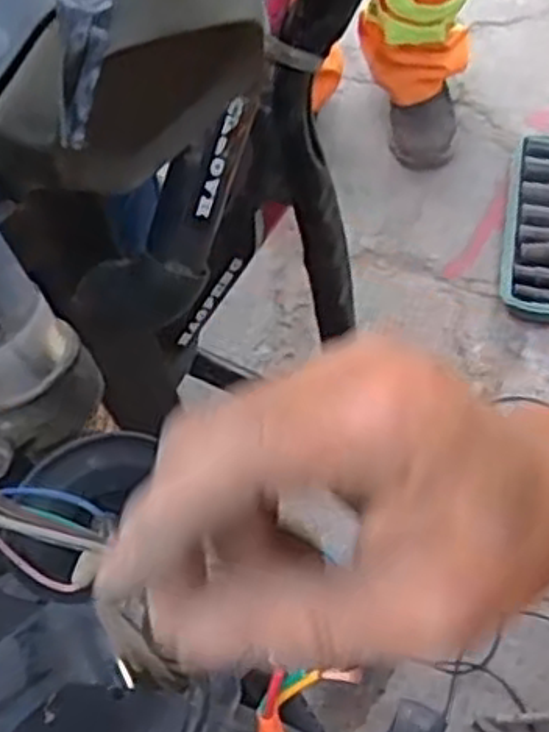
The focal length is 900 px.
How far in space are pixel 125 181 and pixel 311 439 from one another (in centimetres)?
10.3

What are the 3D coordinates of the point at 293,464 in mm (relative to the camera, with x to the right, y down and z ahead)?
(5, 23, 205)

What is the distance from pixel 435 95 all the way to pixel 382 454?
3.868 ft

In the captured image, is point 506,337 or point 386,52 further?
point 386,52

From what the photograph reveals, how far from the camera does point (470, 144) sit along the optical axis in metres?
1.31

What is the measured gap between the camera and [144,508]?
0.20 m

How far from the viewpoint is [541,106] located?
1.37m

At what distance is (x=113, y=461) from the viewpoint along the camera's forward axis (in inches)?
12.43

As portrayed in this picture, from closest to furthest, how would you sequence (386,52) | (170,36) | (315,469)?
(315,469), (170,36), (386,52)

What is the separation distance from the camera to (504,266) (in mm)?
1167

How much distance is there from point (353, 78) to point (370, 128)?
0.10m

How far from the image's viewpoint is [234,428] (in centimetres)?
21.0

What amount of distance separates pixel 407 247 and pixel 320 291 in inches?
24.07

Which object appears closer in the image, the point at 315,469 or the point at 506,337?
the point at 315,469

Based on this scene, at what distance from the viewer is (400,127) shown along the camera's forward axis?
4.219 ft

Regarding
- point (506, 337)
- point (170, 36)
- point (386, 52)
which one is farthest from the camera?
point (386, 52)

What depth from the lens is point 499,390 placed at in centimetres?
109.2

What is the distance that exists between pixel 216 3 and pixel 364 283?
0.96 m

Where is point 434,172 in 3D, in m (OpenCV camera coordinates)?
(0.229, -0.272, 1.298)

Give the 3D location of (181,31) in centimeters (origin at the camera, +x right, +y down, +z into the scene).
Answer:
(-2.3, -8.4, 23.9)

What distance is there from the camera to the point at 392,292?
1.20 metres
